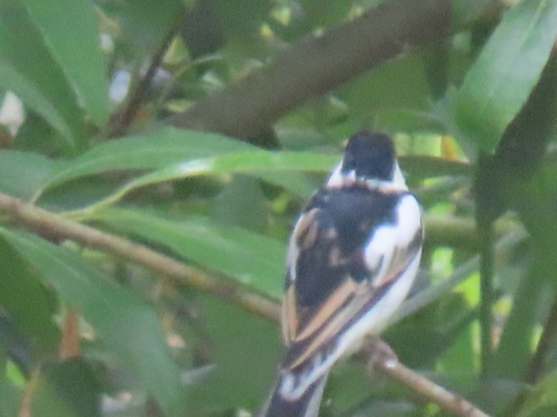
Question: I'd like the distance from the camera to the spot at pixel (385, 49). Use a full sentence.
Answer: The estimated depth of the spot at pixel (385, 49) from the camera is 32.1 inches.

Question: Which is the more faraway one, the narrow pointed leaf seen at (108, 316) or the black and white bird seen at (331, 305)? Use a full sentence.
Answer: Of the narrow pointed leaf seen at (108, 316) and the black and white bird seen at (331, 305), the more distant from the viewpoint is the black and white bird.

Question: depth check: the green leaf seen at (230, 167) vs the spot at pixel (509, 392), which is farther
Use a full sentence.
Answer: Looking at the green leaf seen at (230, 167) and the spot at pixel (509, 392), the one further back is the spot at pixel (509, 392).

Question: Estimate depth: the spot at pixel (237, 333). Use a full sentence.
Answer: Measured from the camera, the spot at pixel (237, 333) is 33.1 inches away.

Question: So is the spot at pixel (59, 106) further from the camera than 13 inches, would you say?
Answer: yes

